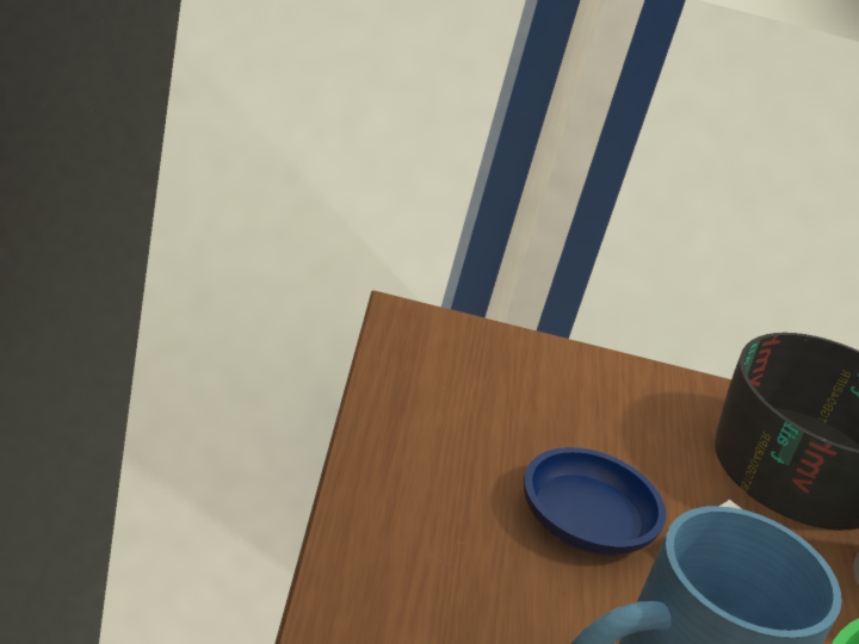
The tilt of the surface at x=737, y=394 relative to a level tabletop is 87°.
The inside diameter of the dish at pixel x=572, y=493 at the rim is 0.063 m.
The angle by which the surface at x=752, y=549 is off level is 90°.
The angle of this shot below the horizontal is 32°.
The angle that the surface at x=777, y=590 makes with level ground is 90°.
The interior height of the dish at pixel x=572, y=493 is 0.010 m.
